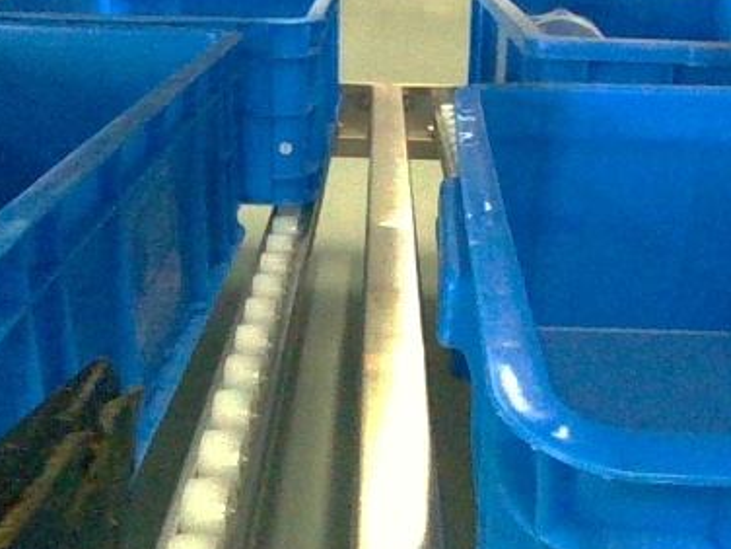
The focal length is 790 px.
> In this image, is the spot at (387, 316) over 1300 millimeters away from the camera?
no
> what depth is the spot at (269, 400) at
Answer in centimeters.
45.7 centimeters
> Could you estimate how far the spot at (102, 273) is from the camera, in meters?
0.327 meters
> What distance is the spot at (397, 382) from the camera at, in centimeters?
47.1 centimeters
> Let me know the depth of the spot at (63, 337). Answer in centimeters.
28.9 centimeters
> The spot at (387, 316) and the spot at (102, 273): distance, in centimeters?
24.7 centimeters
